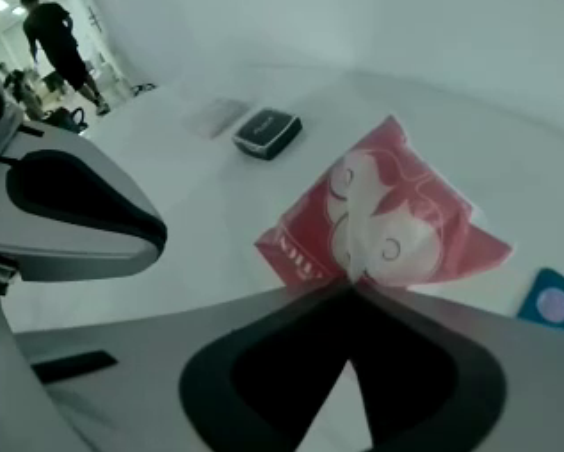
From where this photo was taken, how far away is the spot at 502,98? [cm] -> 19.9
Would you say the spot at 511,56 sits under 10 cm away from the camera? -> No.
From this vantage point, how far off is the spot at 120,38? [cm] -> 166.8
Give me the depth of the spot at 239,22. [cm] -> 45.5
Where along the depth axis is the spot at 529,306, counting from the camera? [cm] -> 13.2
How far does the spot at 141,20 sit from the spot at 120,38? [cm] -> 103.4
